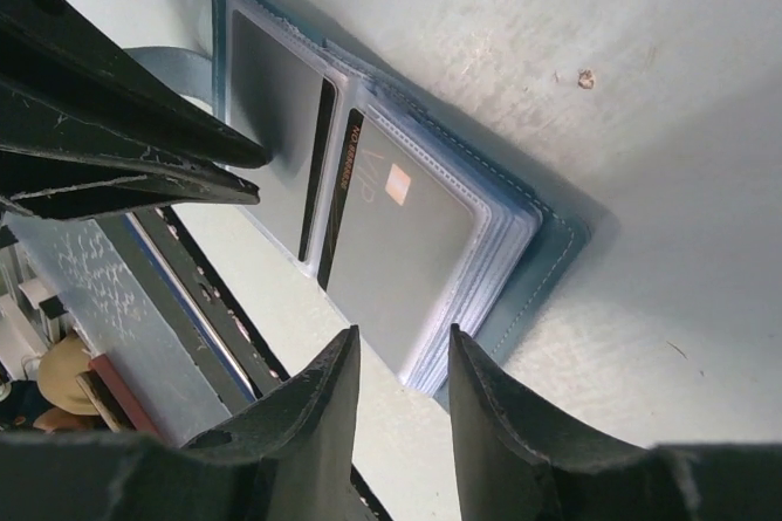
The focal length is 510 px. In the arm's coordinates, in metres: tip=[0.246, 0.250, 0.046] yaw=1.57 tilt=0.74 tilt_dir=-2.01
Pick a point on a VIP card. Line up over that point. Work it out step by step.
VIP card: pixel (405, 234)
Spot straight below the gripper: (442, 307)
Gap right in the image ≈ -0.016 m
Gap up in the image ≈ 0.020 m
Image right, in the arm's axes = (cos(yaw), sin(yaw)) = (cos(1.57), sin(1.57)) = (0.001, 1.000)
Image up, in the arm's axes = (-sin(yaw), cos(yaw)) = (-1.000, 0.001)
Move = gap right · image right + gap up · image up = -0.016 · (0.001, 1.000) + 0.020 · (-1.000, 0.001) = (-0.020, -0.016) m
Target = tip + move = (0.246, 0.250) + (-0.020, -0.016) = (0.226, 0.234) m
Distance to move = √((-0.020)² + (-0.016)²) = 0.026 m
Lined up before moving (within 0.02 m)? 0.026 ≥ 0.02, so no
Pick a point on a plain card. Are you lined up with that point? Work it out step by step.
Plain card: pixel (272, 117)
Spot straight below the gripper: (442, 307)
Gap right in the image ≈ -0.089 m
Gap up in the image ≈ 0.041 m
Image right, in the arm's axes = (cos(yaw), sin(yaw)) = (cos(1.57), sin(1.57)) = (0.001, 1.000)
Image up, in the arm's axes = (-sin(yaw), cos(yaw)) = (-1.000, 0.001)
Move = gap right · image right + gap up · image up = -0.089 · (0.001, 1.000) + 0.041 · (-1.000, 0.001) = (-0.041, -0.089) m
Target = tip + move = (0.246, 0.250) + (-0.041, -0.089) = (0.205, 0.161) m
Distance to move = √((-0.041)² + (-0.089)²) = 0.098 m
Lined up (within 0.02 m)? 0.098 ≥ 0.02, so no
